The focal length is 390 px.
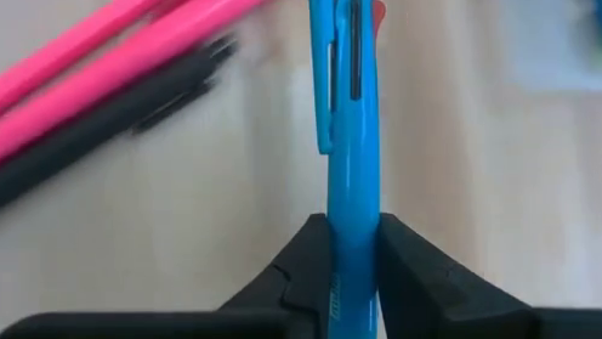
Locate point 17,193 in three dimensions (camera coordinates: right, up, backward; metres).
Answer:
(-0.079, -0.007, -0.111)

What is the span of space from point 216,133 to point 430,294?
0.297 ft

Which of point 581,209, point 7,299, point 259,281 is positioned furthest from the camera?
point 581,209

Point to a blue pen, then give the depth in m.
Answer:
(346, 124), 0.094 m

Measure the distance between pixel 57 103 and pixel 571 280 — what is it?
224 mm

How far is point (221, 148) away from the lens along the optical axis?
133mm

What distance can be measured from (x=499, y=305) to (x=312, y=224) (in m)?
0.049

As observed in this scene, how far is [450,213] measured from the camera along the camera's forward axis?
0.536ft

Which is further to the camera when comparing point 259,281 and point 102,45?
point 102,45

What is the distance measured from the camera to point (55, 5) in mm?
117

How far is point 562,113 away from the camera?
18.3cm

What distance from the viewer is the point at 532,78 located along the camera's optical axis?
17.6 centimetres

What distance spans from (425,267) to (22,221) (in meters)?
0.112

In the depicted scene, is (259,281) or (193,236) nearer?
(259,281)

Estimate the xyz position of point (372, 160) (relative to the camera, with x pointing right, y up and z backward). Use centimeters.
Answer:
(1.7, 0.2, -9.4)

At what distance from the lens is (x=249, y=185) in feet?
0.447

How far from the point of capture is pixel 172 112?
0.126 m

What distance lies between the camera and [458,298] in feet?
0.203
